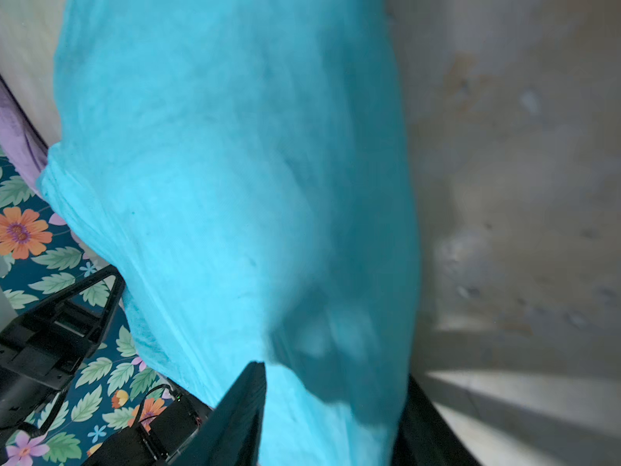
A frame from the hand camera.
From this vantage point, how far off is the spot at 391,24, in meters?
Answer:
0.044 meters or so.
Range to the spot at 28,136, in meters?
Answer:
Estimated at 0.305 meters.
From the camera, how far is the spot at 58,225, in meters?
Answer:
Somewhere near 0.601 meters.
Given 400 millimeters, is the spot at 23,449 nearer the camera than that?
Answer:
Nope
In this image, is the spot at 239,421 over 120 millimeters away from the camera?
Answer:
Nope
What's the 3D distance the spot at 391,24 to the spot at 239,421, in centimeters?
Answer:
My estimate is 8.9 centimeters.
